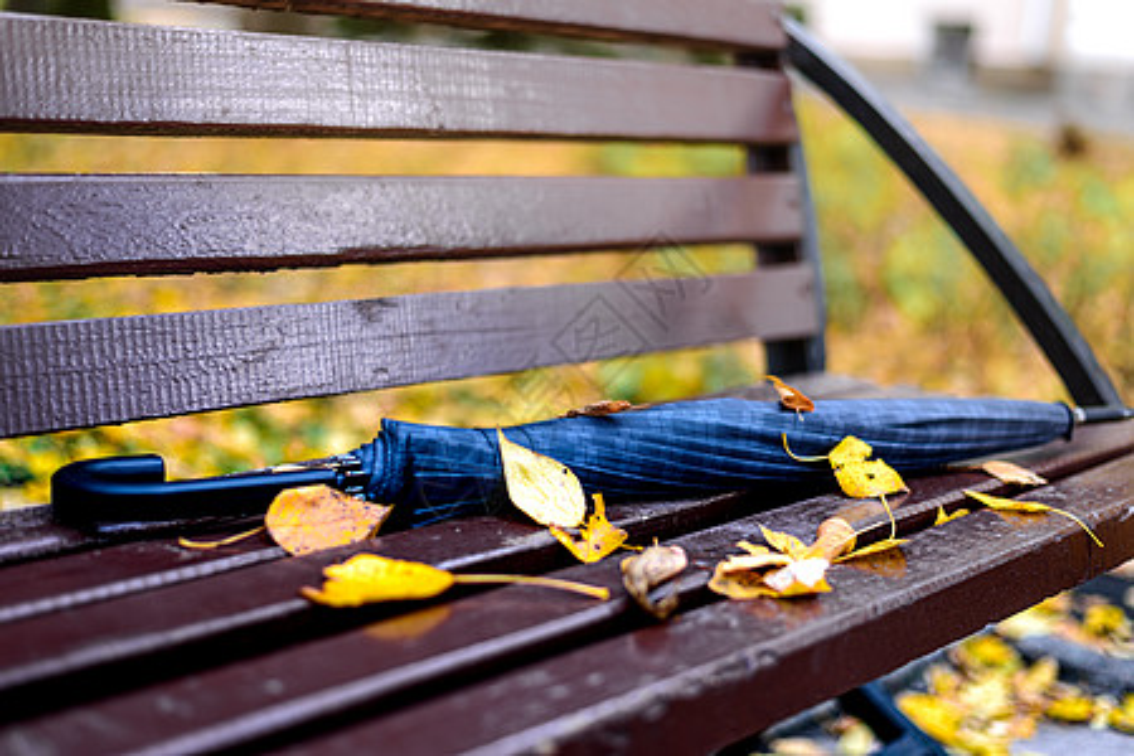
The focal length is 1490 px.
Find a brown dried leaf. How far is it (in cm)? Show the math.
Pixel: (321, 520)
Edges: (265, 522), (389, 515)
Apparent size = sqrt((389 - 265)^2 + (522 - 515)^2) = 124 px
Real size: about 6.8 cm
Depth = focal length * real size / apparent size = 1490 * 6.8 / 124 = 81.7 cm
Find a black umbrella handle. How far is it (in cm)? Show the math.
Pixel: (177, 500)
Edges: (51, 500), (356, 480)
Apparent size = sqrt((356 - 51)^2 + (500 - 480)^2) = 306 px
Real size: about 16.6 cm
Depth = focal length * real size / apparent size = 1490 * 16.6 / 306 = 80.8 cm
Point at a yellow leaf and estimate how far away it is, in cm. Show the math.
Pixel: (414, 583)
Edges: (303, 588), (608, 590)
Apparent size = sqrt((608 - 303)^2 + (590 - 588)^2) = 305 px
Real size: about 15.0 cm
Depth = focal length * real size / apparent size = 1490 * 15.0 / 305 = 73.3 cm
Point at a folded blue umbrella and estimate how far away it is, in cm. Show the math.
Pixel: (590, 452)
Edges: (54, 497), (1074, 422)
Apparent size = sqrt((1074 - 54)^2 + (497 - 422)^2) = 1023 px
Real size: about 61.3 cm
Depth = focal length * real size / apparent size = 1490 * 61.3 / 1023 = 89.3 cm
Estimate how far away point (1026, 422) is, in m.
1.03
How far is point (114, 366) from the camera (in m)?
0.90
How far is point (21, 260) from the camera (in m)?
0.88
